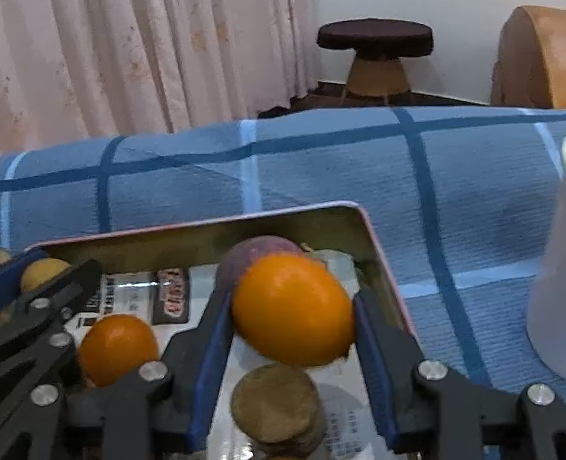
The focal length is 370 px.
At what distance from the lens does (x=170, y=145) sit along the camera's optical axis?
241 millimetres

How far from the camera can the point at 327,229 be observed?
0.196m

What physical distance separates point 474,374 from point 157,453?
147 millimetres

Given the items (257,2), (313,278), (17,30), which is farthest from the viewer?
(257,2)

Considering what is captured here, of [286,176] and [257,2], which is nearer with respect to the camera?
[286,176]

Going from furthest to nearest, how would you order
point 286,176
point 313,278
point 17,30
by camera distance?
point 17,30
point 286,176
point 313,278

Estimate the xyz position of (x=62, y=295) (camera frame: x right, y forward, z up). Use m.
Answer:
(-0.085, 0.125, -0.027)

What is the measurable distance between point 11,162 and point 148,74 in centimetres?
110.5

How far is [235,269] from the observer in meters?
0.155

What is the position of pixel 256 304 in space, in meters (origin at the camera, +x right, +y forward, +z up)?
(-0.007, 0.103, -0.021)

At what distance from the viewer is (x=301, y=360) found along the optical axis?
0.338 feet

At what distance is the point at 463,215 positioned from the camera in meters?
0.201

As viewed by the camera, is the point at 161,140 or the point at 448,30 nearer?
the point at 161,140

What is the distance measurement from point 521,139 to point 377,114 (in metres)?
0.102

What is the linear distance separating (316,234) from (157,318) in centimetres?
9.9

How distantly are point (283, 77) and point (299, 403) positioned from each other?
215.6 cm

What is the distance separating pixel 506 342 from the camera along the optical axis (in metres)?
0.159

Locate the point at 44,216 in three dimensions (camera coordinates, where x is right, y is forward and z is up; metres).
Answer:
(-0.178, 0.237, 0.008)

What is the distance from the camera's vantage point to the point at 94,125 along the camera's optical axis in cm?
116.0

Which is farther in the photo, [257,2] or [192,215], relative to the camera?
[257,2]

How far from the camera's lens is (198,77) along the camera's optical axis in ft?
4.869

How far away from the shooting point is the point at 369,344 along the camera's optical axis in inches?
3.50

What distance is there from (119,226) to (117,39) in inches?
45.91
